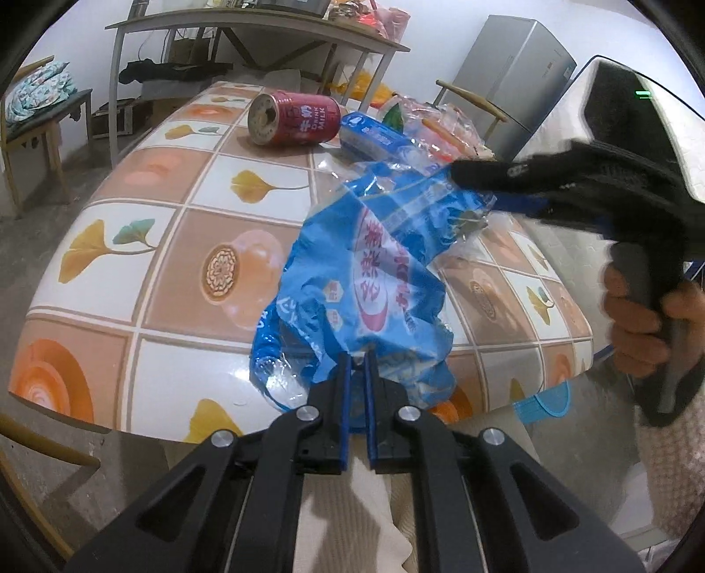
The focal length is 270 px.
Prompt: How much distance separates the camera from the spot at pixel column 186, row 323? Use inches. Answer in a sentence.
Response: The spot at pixel column 186, row 323 appears at a camera distance of 4 inches.

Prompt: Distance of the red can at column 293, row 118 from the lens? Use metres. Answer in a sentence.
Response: Seen from the camera, the red can at column 293, row 118 lies at a depth of 0.23 metres.

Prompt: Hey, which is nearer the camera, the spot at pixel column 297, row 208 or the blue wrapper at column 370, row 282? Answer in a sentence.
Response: Between the spot at pixel column 297, row 208 and the blue wrapper at column 370, row 282, the lens is nearest to the blue wrapper at column 370, row 282.

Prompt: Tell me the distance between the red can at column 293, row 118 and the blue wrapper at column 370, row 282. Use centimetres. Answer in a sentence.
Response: Measured in 3D, the distance from the red can at column 293, row 118 to the blue wrapper at column 370, row 282 is 21 centimetres.

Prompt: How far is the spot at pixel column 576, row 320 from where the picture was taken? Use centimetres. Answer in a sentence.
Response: The distance between the lens and the spot at pixel column 576, row 320 is 28 centimetres.

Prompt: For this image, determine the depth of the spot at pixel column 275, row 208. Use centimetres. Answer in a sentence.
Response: In this image, the depth of the spot at pixel column 275, row 208 is roughly 19 centimetres.

